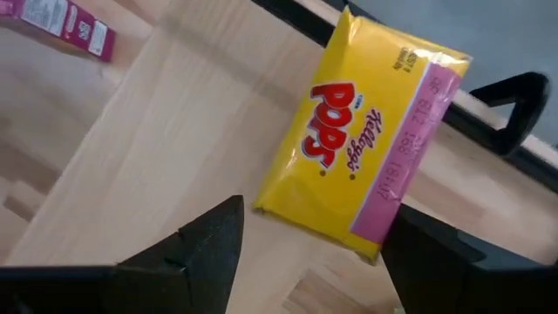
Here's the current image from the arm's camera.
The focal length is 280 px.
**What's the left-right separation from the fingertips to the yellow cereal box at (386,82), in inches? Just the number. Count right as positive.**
+0.7

